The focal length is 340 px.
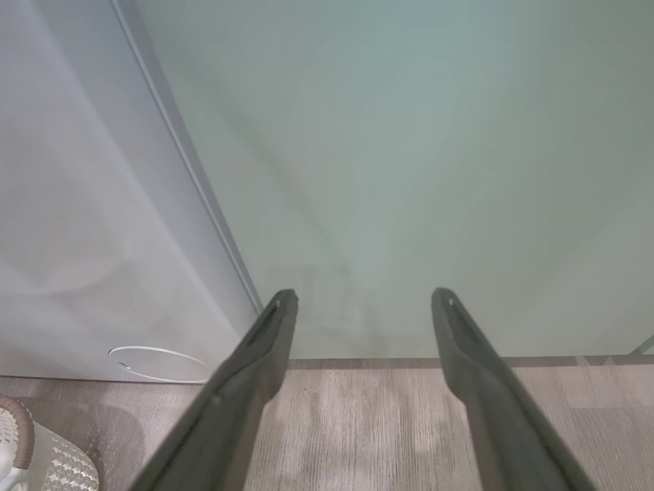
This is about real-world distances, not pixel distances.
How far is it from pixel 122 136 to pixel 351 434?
0.41 metres

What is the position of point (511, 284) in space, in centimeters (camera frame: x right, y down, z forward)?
(16.6, 3.4, 28.2)

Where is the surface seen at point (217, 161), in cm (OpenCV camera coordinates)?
(-6.6, -5.1, 21.7)

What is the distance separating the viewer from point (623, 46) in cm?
15.0

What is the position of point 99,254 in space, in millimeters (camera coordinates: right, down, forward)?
(-170, 8, 267)

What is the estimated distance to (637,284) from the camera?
0.889ft

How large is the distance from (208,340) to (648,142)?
1.316ft

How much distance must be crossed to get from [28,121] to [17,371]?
1.506 feet

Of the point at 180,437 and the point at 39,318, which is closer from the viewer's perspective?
the point at 180,437

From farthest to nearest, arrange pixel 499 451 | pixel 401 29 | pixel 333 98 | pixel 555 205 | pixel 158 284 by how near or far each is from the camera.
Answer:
pixel 158 284 > pixel 555 205 > pixel 333 98 > pixel 401 29 > pixel 499 451

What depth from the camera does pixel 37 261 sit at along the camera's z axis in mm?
279

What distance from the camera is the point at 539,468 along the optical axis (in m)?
0.05

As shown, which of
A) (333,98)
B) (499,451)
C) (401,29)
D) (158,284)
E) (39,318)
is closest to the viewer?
(499,451)

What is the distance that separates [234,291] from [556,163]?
27.3 cm

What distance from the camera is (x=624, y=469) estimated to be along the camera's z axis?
350 millimetres

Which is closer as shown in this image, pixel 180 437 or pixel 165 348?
pixel 180 437

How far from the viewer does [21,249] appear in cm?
27.0

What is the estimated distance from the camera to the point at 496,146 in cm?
19.3

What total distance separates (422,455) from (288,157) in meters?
0.40

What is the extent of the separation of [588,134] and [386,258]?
15.6 centimetres

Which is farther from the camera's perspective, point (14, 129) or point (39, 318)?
point (39, 318)

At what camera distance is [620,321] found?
315 mm

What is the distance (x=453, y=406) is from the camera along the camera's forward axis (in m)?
0.43
